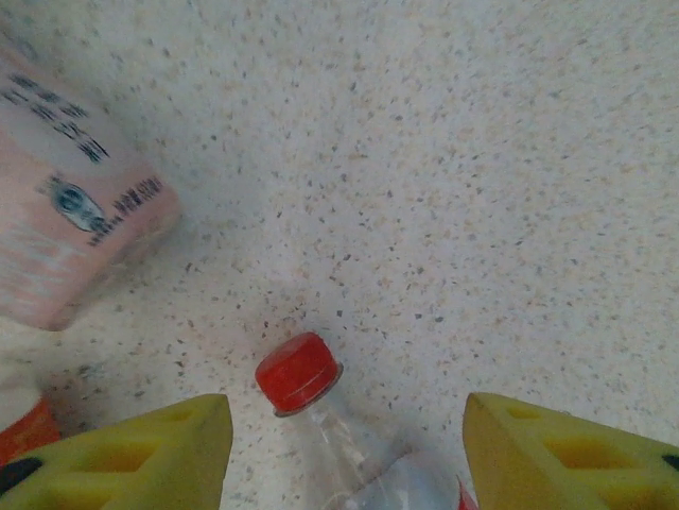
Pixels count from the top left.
Along the approach vector, what's the offset from the TCP to the red bottle cap at (300, 371)? In centimeters, please.

4.9 cm along the approach axis.

I need the approach-axis distance from the fingertips to the pink bottle at (86, 204). In centimeters, please.

About 3.0 cm along the axis.

Estimate how far from the lens the red-capped bottle at (364, 466) is. In centimeters, please.

Somewhere near 19.6 cm.

If you want to line up with the red bottle cap at (300, 371), is it a left or a right move?

Going by the photo, left.

Could you tell me the side and height adjustment to line the gripper up with the pink bottle at (86, 204)? In centimeters, please.

Translate 6.5 cm to the left and 3.9 cm up.

Shift needed to aim at the red-capped bottle at (364, 466), excluding any forward motion? In centimeters, please.

Just 0.9 cm to the right and 10.3 cm down.

